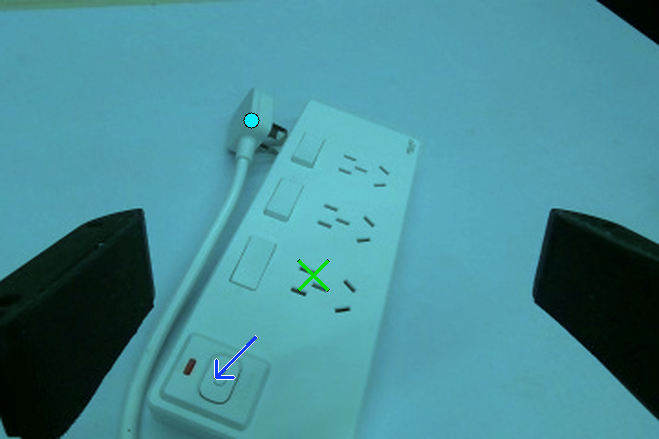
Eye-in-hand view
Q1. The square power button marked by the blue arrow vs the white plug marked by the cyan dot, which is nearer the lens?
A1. the square power button

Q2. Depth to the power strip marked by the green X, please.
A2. 20.0 cm

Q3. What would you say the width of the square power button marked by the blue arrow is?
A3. 1.2 cm

